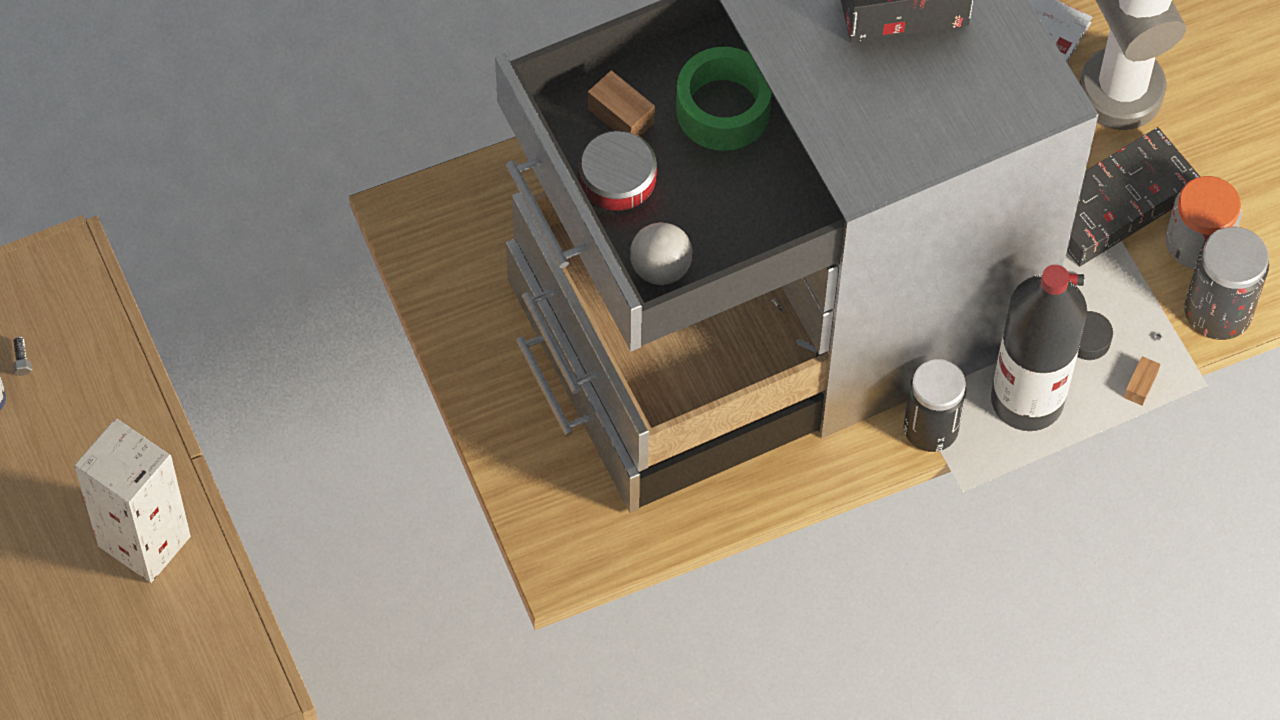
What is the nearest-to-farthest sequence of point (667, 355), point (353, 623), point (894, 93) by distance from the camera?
point (894, 93) → point (667, 355) → point (353, 623)

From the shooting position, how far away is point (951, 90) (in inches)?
160.20

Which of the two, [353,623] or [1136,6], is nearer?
[1136,6]

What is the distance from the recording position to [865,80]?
13.365ft

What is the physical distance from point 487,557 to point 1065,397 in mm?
1130

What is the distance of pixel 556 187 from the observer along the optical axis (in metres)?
4.063

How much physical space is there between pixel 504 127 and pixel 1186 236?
1.395 meters

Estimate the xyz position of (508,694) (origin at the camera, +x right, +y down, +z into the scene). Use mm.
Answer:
(-180, 459, 5207)

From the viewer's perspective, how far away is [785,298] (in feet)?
14.531

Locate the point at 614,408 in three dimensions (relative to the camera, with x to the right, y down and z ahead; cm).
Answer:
(-2.9, 5.5, 431.4)

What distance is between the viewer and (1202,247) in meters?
4.450

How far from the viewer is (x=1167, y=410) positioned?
17.741ft

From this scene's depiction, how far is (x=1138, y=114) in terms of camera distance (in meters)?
4.636

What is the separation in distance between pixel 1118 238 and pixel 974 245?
17.19 inches

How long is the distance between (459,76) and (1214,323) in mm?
1536

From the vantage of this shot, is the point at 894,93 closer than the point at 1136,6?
Yes

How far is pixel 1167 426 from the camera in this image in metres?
5.396
